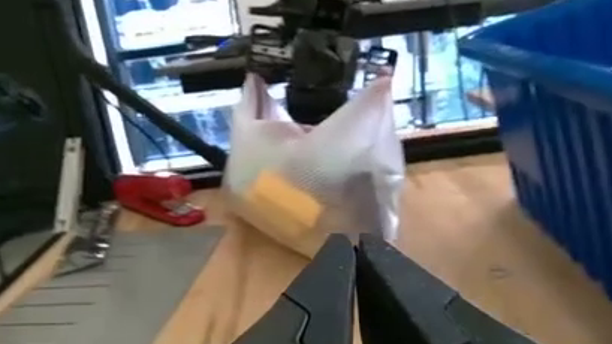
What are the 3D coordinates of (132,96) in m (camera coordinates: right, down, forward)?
(-0.266, -0.116, 0.741)

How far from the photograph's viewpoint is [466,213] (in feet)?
1.831

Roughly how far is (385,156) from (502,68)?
130 millimetres

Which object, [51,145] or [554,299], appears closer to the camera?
[554,299]

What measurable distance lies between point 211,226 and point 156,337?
230mm

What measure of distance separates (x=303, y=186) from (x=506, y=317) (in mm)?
212

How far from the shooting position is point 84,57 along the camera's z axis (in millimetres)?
723

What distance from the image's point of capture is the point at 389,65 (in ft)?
1.938

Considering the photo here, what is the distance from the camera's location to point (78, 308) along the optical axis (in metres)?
0.449

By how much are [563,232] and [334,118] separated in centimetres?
23.4

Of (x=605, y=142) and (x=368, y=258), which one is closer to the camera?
(x=368, y=258)

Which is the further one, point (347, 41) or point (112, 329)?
point (347, 41)

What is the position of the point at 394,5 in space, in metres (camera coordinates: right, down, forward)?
(0.212, -0.401, 1.157)

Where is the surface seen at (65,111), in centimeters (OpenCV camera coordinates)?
(-36.6, -9.2, 73.4)

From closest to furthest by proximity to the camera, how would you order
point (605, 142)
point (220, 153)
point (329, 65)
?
point (605, 142), point (329, 65), point (220, 153)

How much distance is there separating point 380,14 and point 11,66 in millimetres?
786

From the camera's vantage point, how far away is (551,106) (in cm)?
36.2

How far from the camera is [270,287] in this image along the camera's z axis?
1.504ft

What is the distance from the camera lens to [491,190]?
1.998 ft

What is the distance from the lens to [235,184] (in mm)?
528

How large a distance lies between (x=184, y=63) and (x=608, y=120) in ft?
3.312

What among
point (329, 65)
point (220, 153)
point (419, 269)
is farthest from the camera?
point (220, 153)

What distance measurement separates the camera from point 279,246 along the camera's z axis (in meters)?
0.542
